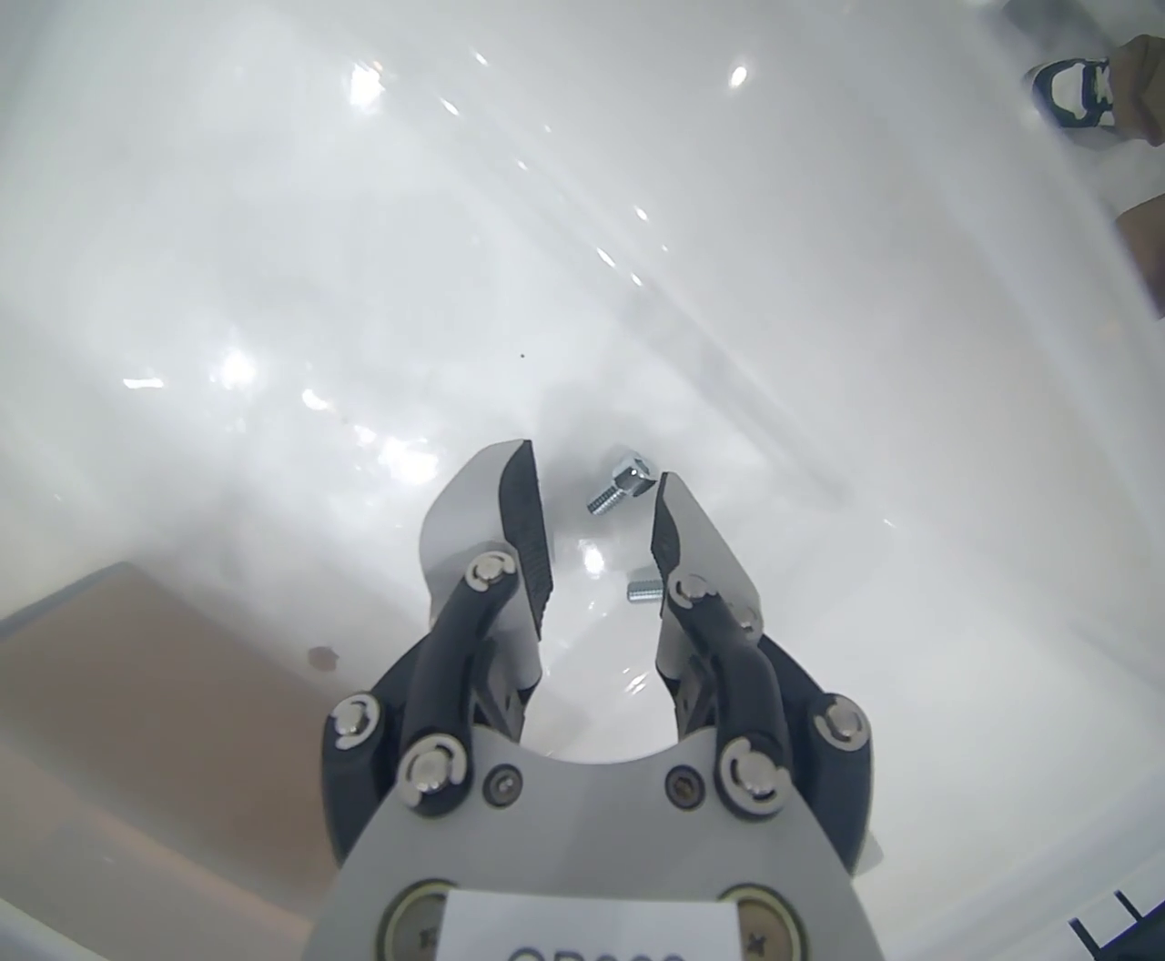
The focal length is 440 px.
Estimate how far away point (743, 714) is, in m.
0.066
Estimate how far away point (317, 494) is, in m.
0.139
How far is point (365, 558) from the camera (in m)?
0.147
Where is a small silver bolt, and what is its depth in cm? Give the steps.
Location: (633, 475)
Edges: (587, 507), (650, 463)
Size in pixels = √((650 - 587)² + (507 - 463)²) = 77 px
True size ≈ 2.4 cm
Depth = focal length · true size / size in pixels = 440 · 2.4 / 77 = 13.7 cm
